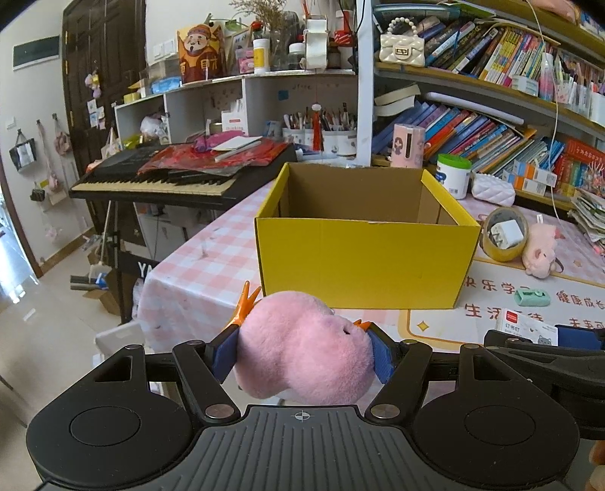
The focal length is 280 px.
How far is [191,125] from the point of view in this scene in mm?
1082

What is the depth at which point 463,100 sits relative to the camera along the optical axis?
594mm

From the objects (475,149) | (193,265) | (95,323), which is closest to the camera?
(193,265)

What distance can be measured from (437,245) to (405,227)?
43mm

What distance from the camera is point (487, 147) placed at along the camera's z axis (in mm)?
657

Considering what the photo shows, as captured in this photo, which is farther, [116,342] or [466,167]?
[116,342]

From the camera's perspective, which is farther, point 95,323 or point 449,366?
point 95,323

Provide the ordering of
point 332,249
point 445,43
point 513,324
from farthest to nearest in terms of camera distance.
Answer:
point 445,43, point 332,249, point 513,324

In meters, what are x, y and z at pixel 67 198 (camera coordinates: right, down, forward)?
(-1.985, -0.525, 1.705)

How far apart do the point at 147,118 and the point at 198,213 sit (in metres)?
0.576

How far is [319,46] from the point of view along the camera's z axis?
56.9cm

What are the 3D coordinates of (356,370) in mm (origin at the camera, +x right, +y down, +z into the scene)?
(22, 47, 112)

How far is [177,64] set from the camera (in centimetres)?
87.3

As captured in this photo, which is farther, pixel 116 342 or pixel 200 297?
pixel 116 342

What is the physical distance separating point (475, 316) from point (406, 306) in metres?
0.096

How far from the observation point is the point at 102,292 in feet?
3.883

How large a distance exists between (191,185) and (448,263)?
63.8cm

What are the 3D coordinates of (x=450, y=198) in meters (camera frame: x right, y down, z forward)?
(0.189, -0.080, 0.326)

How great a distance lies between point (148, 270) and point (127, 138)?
68.5cm

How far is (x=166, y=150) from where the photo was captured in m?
0.867

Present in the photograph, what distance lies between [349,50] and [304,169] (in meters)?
0.565

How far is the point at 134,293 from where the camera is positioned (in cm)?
123.1

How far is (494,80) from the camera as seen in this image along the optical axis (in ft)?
1.762
